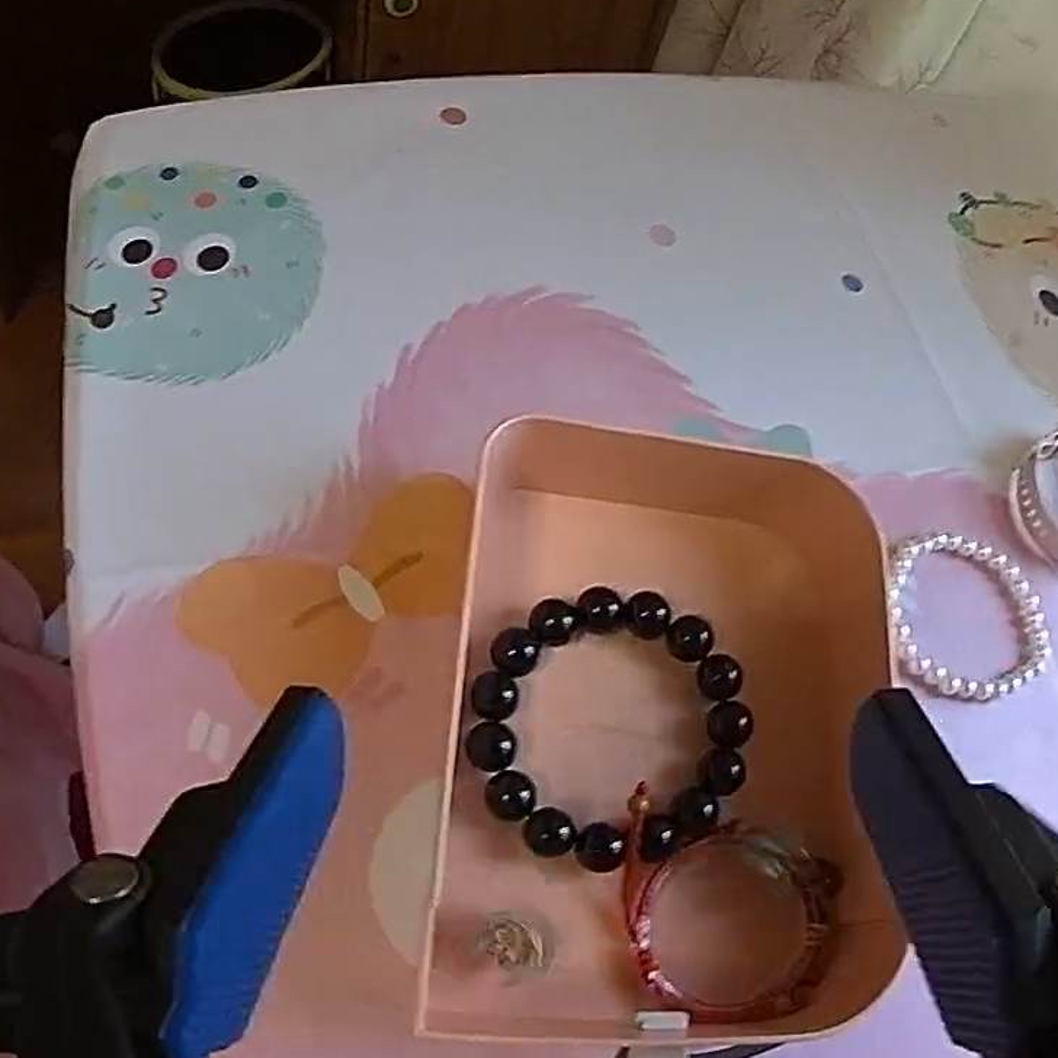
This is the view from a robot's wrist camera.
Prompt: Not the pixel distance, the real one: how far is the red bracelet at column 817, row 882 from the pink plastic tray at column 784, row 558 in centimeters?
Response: 11.4 cm

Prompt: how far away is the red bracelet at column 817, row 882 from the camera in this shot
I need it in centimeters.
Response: 25.4 cm

